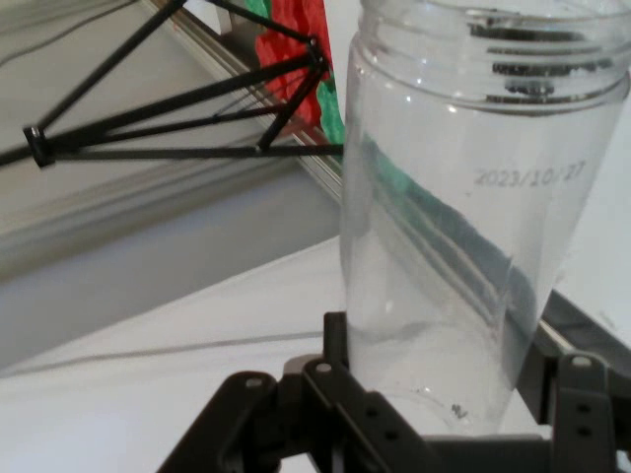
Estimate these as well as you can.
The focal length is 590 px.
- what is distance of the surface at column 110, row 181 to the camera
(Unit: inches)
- 44.2 in from the camera.
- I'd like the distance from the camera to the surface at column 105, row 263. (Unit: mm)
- Estimated at 1027 mm.
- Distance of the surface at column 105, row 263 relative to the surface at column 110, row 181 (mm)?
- roughly 178 mm
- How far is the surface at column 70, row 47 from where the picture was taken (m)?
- It's roughly 2.061 m from the lens.
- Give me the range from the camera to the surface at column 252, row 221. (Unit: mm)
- The depth is 1071 mm.
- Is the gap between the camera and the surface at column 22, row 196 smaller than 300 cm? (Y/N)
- Y
